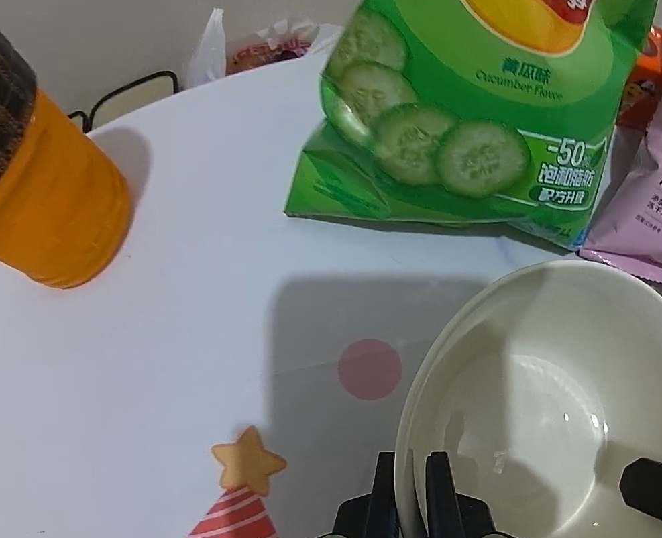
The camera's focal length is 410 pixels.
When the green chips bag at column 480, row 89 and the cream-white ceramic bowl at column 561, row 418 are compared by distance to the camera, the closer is the green chips bag.
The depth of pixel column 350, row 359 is 16.2 centimeters.
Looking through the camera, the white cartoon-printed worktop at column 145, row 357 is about 16.6 centimeters away.
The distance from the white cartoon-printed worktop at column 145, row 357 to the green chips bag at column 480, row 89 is 16.2 centimeters.
